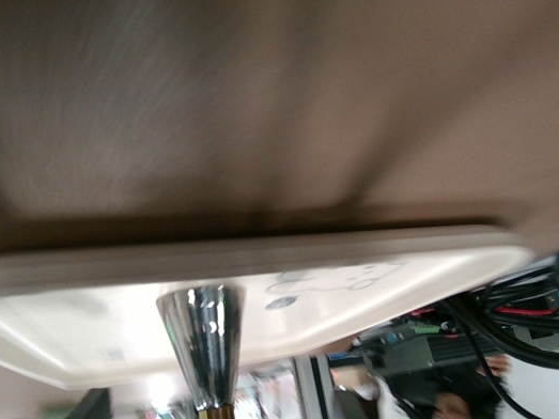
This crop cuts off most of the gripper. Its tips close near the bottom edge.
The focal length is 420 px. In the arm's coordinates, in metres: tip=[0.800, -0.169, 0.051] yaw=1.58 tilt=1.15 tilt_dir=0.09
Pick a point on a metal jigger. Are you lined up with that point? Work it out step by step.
Metal jigger: at (202, 315)
Going straight down, the gripper lands at: (221, 417)
Error right in the picture ≈ -0.001 m
Error up in the picture ≈ 0.007 m
Picture right, in the arm's axes = (cos(yaw), sin(yaw)) = (cos(1.58), sin(1.58)) = (-0.009, 1.000)
Picture up, in the arm's axes = (-sin(yaw), cos(yaw)) = (-1.000, -0.009)
Move = error right · picture right + error up · picture up = -0.001 · (-0.009, 1.000) + 0.007 · (-1.000, -0.009) = (-0.007, -0.001) m
Goal = tip + move = (0.800, -0.169) + (-0.007, -0.001) = (0.793, -0.170) m
Distance to move = √((-0.007)² + (-0.001)²) = 0.007 m
Lined up (within 0.02 m)? 0.007 < 0.02, so yes
